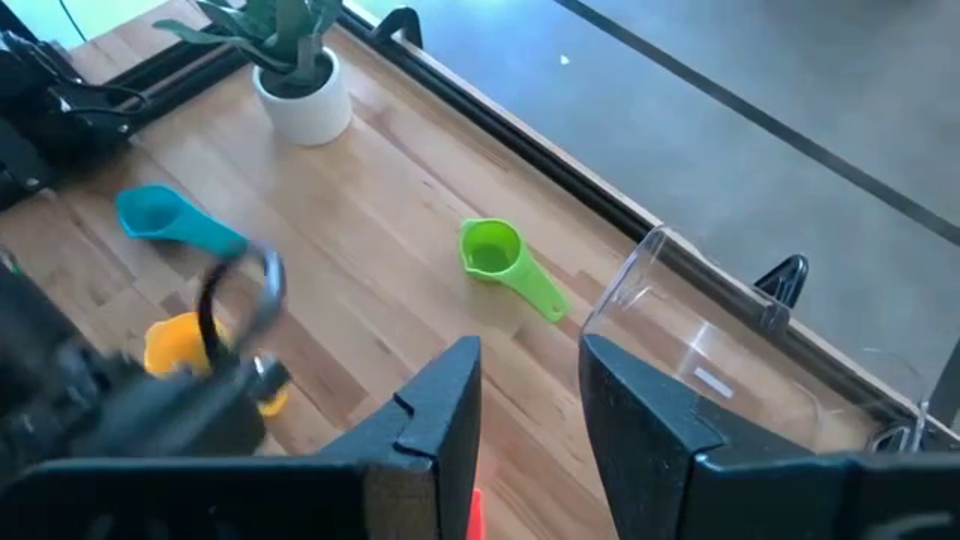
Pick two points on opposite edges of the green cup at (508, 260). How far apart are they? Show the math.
Physical span ≈ 11.8 cm
Edges: (460, 233), (558, 288)
Span in the image = √((558 - 460)² + (288 - 233)²) = 112 px
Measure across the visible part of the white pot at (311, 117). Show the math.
Physical span ≈ 9.4 cm
Edges: (266, 111), (346, 90)
Span in the image = √((346 - 266)² + (111 - 90)²) = 83 px
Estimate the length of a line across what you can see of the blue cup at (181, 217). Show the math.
Physical span ≈ 12.3 cm
Edges: (116, 204), (233, 229)
Span in the image = √((233 - 116)² + (229 - 204)²) = 120 px
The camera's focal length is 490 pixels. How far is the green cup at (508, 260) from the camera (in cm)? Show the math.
Distance = focal length × physical span / span in the image = 490 × 11.8 / 112 = 51.6 cm
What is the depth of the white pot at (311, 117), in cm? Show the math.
Distance = focal length × physical span / span in the image = 490 × 9.4 / 83 = 55.5 cm
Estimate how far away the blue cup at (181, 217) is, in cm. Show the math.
Distance = focal length × physical span / span in the image = 490 × 12.3 / 120 = 50.2 cm
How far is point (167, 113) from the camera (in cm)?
61.5
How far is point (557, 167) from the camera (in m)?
0.585
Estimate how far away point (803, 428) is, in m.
0.473
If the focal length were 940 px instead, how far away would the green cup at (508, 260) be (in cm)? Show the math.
Distance = focal length × physical span / span in the image = 940 × 11.8 / 112 = 99.0 cm
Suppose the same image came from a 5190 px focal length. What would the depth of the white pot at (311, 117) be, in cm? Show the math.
Distance = focal length × physical span / span in the image = 5190 × 9.4 / 83 = 587.8 cm
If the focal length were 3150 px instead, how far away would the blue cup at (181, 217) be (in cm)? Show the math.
Distance = focal length × physical span / span in the image = 3150 × 12.3 / 120 = 322.9 cm
